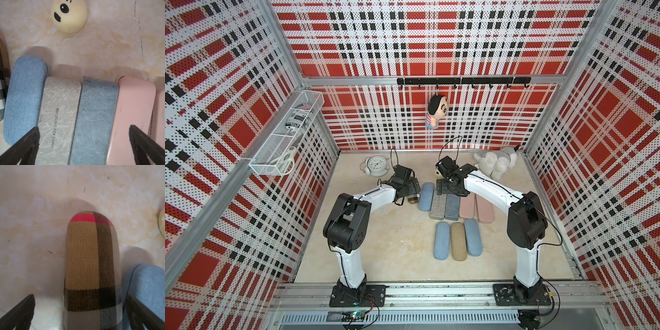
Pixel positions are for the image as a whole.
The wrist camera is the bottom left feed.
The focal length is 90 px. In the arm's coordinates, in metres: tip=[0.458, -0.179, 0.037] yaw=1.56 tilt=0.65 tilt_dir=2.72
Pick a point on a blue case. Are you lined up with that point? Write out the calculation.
Blue case: pixel (149, 286)
Spot straight below the gripper: (79, 299)
Error right in the picture ≈ 0.083 m
Error up in the picture ≈ 0.007 m
Picture right, in the arm's axes = (cos(yaw), sin(yaw)) = (cos(1.56), sin(1.56)) = (0.011, 1.000)
Picture up, in the arm's axes = (-sin(yaw), cos(yaw)) = (-1.000, 0.011)
Move = error right × picture right + error up × picture up = 0.083 × (0.011, 1.000) + 0.007 × (-1.000, 0.011) = (-0.006, 0.083) m
New position = tip + move = (0.458, -0.179) + (-0.006, 0.083) = (0.452, -0.096) m
Distance to move = √((-0.006)² + 0.083²) = 0.083 m
Lined up (within 0.02 m)? 0.083 ≥ 0.02, so no
